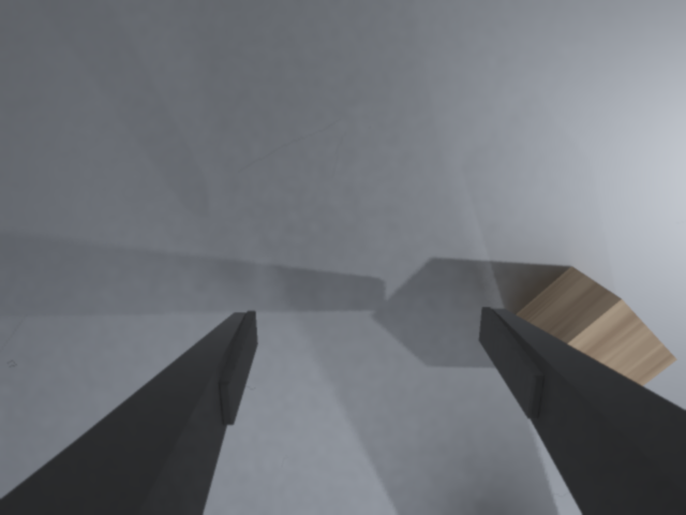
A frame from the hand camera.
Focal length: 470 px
### Find how much deeper point <428, 423> is than the block seen at <598, 326> in this image. Give it in cm.
3.9

### What's the 3D distance the block seen at <598, 326> to point <428, 423> (cm)?
6.6

### How far away does point <509, 78> sit from the point where this was shot (cm)?
12.6

### Checking: how far is point <159, 143> from my camera right now (cm)?
12.9

### What depth would a depth sensor at the camera report for point <117, 188> (cm)?
13.2

### In this picture, how far from the camera is point <61, 239> (cm)?
13.7

